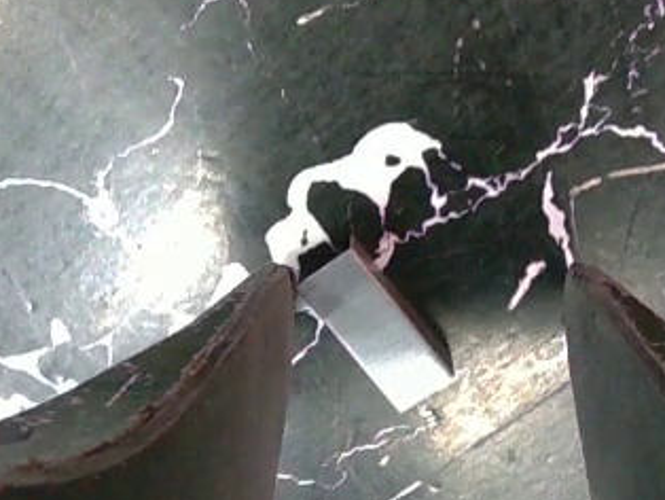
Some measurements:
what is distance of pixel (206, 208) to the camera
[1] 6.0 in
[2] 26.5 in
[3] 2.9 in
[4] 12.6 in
1
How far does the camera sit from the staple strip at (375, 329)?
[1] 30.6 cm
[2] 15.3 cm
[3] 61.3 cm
2
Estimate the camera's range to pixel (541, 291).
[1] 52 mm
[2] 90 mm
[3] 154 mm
3
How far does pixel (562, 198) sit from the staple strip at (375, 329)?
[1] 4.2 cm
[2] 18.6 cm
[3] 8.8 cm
1
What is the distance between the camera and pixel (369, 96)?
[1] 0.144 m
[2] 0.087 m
1
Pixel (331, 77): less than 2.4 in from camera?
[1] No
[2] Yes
1
